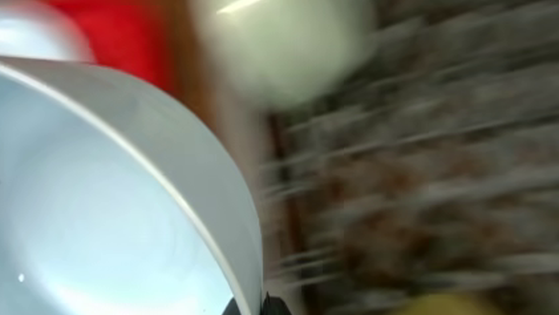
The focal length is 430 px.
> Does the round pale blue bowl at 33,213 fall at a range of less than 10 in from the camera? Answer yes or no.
Yes.
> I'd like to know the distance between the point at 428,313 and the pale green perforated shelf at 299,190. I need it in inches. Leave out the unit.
Not visible.
